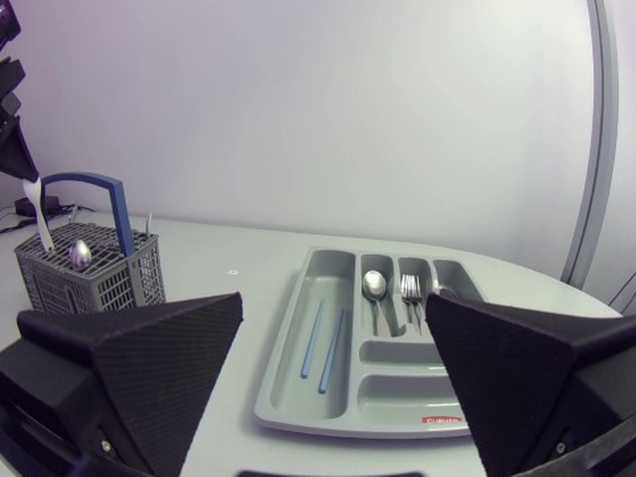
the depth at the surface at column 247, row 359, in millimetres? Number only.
343
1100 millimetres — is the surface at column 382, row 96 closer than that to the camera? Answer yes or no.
Yes
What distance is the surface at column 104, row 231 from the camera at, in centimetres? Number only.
37.6
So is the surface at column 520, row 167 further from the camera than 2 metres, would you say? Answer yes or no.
No
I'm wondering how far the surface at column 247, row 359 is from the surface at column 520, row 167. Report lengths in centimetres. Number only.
81.2
